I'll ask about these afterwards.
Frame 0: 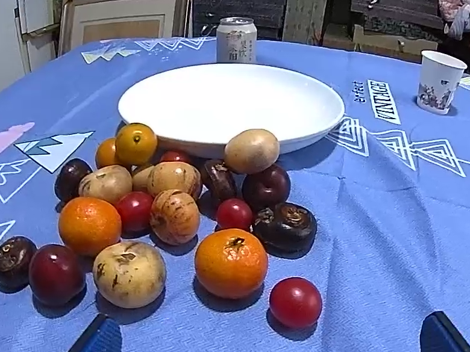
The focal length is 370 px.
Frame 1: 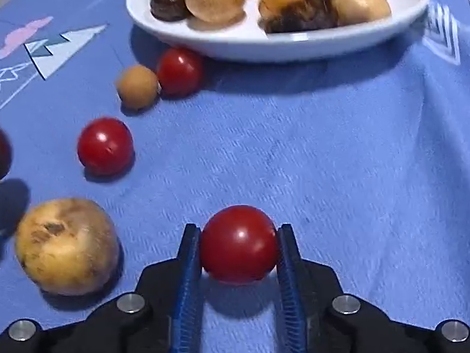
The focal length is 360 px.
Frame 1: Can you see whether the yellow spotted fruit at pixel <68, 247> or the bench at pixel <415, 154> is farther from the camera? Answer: Of the two, the yellow spotted fruit at pixel <68, 247> and the bench at pixel <415, 154>, the farther is the bench.
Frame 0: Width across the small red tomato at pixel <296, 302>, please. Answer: The physical width of the small red tomato at pixel <296, 302> comes out to 32mm.
